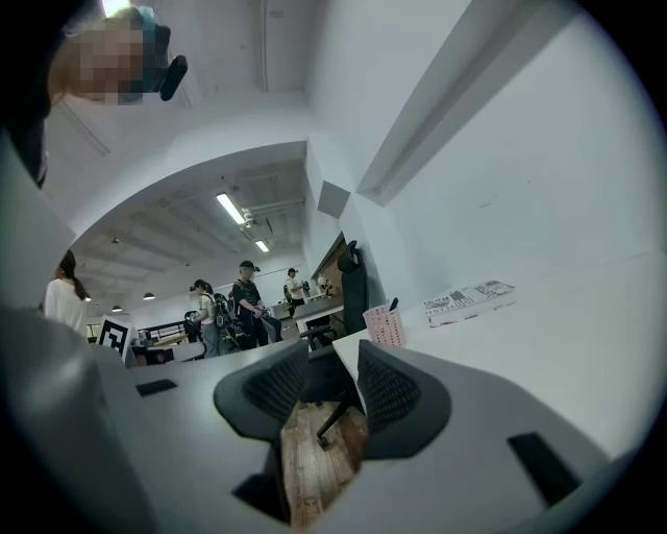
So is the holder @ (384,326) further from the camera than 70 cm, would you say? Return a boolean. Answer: false
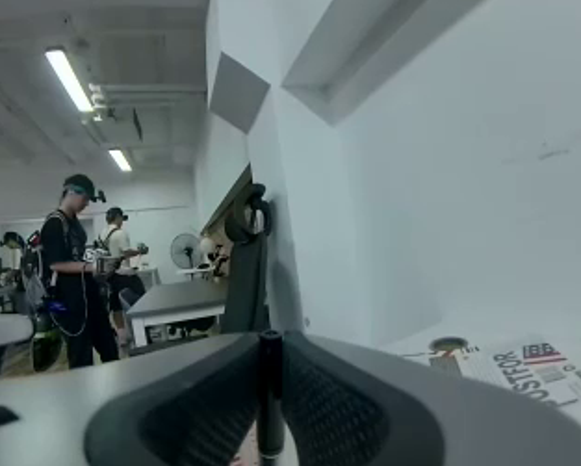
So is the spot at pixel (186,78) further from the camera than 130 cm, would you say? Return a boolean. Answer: true
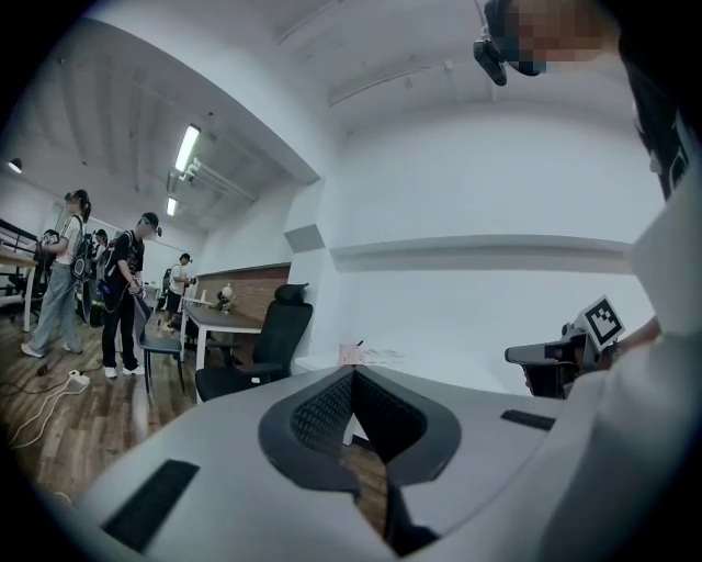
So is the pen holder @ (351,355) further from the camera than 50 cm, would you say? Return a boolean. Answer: true
